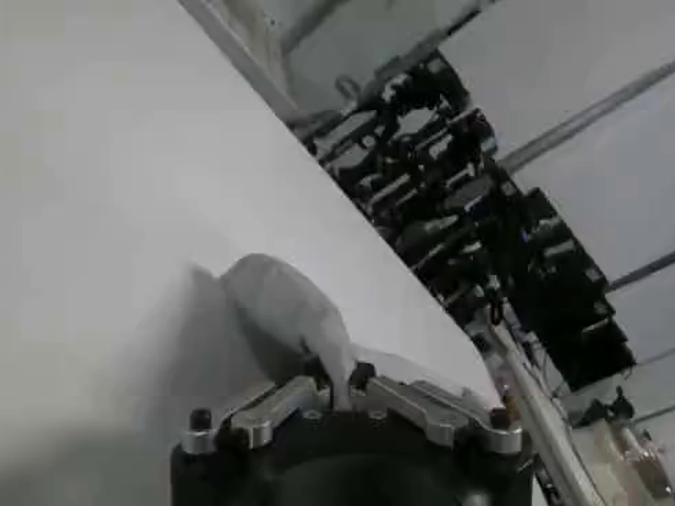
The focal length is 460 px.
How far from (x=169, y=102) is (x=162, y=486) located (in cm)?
27.4

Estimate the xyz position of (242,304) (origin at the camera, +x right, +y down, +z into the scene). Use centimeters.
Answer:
(-5.7, 3.1, 26.7)

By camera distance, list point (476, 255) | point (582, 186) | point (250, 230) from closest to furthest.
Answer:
point (250, 230)
point (476, 255)
point (582, 186)

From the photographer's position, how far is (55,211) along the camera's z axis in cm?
18.8

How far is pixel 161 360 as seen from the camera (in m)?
0.197

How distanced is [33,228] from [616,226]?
8.986ft

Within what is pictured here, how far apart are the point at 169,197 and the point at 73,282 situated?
0.342ft

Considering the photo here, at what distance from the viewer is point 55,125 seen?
0.709 ft

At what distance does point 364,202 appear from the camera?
1.328 metres

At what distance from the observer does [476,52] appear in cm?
162.4

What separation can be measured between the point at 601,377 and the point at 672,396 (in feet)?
8.037

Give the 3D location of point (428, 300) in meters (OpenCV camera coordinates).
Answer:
(0.154, 0.082, 0.794)

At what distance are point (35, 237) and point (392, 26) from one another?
894 mm

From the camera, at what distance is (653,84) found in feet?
6.164

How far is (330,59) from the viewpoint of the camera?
0.988 metres

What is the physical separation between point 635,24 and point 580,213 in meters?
0.889

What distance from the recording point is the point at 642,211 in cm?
238.1

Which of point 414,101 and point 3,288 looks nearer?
point 3,288

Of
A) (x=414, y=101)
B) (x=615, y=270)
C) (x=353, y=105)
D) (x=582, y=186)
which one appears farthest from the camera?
(x=615, y=270)

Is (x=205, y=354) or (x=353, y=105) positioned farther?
(x=353, y=105)

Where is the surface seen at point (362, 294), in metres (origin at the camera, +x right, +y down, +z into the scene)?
(0.026, 0.046, 0.497)

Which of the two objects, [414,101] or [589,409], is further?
[589,409]

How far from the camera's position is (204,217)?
29.3 cm
